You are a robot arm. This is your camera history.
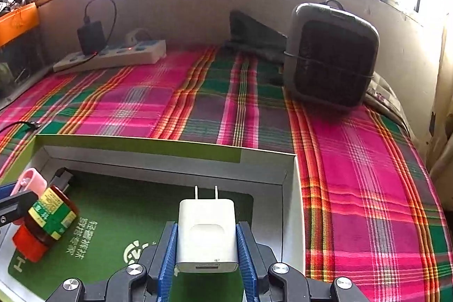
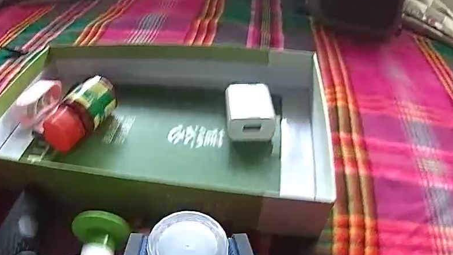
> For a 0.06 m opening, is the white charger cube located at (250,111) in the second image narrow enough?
Yes.
